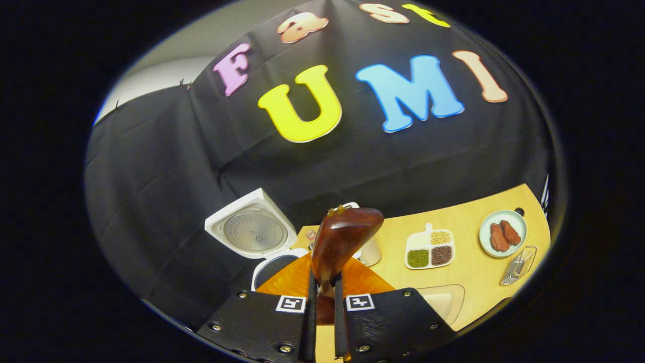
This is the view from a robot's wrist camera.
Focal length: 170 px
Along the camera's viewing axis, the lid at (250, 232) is 41.0 centimeters out.
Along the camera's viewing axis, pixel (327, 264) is 8.2 centimeters out.
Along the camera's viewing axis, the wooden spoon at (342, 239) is 7.0 centimeters out.
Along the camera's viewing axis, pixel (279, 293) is 7.4 centimeters out.
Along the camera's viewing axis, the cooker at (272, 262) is 44.8 centimeters out.
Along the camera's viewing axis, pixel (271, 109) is 52.8 centimeters out.
